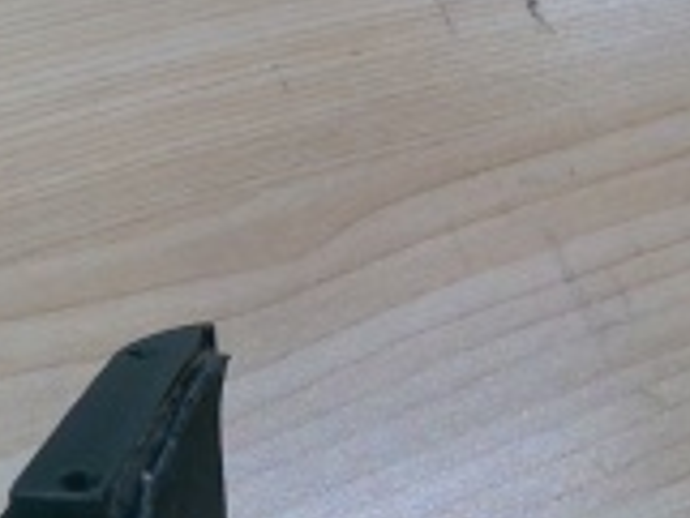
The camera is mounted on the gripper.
Camera distance of pixel 62,113? Measure in millimeters.
about 216 mm

What is the depth value of pixel 572,271? Measure in millimeters.
about 191 mm

what depth is pixel 383,318 at
Measure in millimeters.
about 187 mm

Depth to pixel 417,280, please. Measure in millimeters.
about 191 mm

Range to pixel 57,181? Measure in millimeters.
about 206 mm

